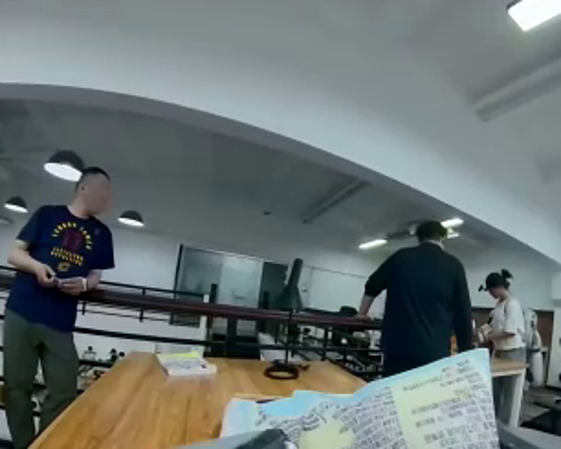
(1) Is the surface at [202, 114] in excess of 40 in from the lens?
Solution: yes
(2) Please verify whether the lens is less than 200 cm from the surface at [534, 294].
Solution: no
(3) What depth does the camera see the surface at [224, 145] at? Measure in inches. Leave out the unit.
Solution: 192.8
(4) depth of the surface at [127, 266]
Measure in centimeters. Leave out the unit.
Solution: 641.8
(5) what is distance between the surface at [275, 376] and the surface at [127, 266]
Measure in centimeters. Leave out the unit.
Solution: 642.8
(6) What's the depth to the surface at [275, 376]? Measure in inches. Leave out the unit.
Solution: 39.7
